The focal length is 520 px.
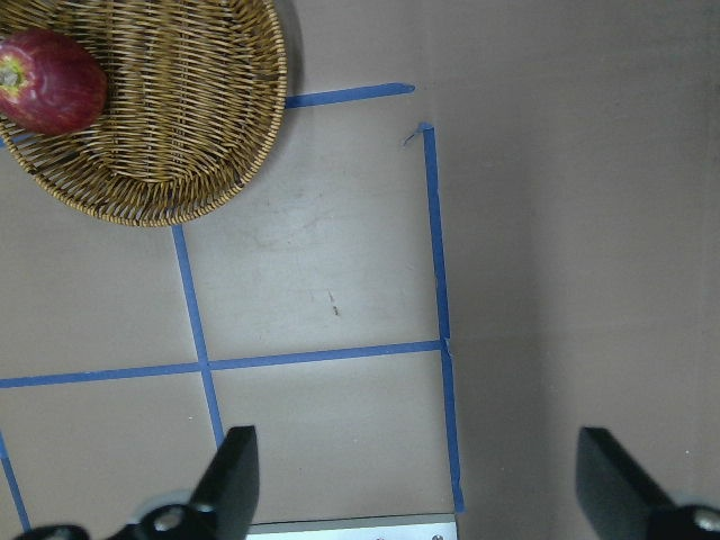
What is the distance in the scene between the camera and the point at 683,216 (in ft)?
1.510

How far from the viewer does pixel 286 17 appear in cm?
43.4

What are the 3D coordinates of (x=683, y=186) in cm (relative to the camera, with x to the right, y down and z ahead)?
(27.9, -7.3, 45.4)

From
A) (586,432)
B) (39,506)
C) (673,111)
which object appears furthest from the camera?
(39,506)

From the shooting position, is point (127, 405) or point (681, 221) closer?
point (681, 221)

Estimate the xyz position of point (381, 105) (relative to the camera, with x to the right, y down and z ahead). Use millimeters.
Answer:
(15, -141, 448)

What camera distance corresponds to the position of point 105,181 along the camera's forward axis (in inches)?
18.00

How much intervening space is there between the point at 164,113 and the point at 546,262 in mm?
363

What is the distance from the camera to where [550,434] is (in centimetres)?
51.7

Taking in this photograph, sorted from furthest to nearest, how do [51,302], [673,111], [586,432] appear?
[51,302] → [673,111] → [586,432]

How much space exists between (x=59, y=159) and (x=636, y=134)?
0.497 meters

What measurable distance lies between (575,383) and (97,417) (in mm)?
480

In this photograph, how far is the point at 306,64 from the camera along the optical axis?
0.442 m

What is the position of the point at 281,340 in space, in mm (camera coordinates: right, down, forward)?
(-81, 69, 504)

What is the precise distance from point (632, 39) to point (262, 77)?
307 mm

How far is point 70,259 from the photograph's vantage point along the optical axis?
1.611ft

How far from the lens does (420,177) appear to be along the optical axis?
461 millimetres

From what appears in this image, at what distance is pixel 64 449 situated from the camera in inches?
21.33

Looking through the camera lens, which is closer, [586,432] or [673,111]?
[586,432]

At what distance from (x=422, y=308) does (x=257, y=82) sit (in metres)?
0.247

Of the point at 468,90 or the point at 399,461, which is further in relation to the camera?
the point at 399,461

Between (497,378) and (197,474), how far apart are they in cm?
32.5

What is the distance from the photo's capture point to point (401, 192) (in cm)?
46.5
